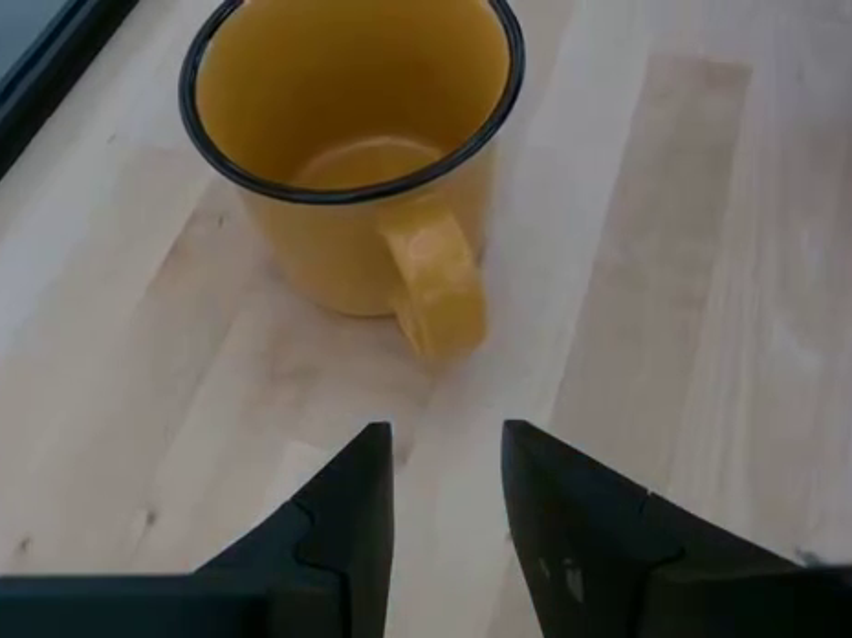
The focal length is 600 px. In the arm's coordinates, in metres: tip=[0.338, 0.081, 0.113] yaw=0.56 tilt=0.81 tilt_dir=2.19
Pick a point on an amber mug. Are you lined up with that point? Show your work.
Amber mug: at (354, 156)
Spot straight below the gripper: (436, 536)
Offset right in the image ≈ -0.033 m
Offset up in the image ≈ 0.173 m
Image right, in the arm's axes = (cos(yaw), sin(yaw)) = (cos(0.56), sin(0.56)) = (0.847, 0.531)
Image up, in the arm's axes = (-sin(yaw), cos(yaw)) = (-0.531, 0.847)
Move = offset right × image right + offset up × image up = -0.033 × (0.847, 0.531) + 0.173 × (-0.531, 0.847) = (-0.120, 0.129) m
Target = tip + move = (0.338, 0.081) + (-0.120, 0.129) = (0.218, 0.210) m
Length of the move = √((-0.120)² + 0.129²) = 0.176 m
Lined up (within 0.02 m)? 0.176 ≥ 0.02, so no
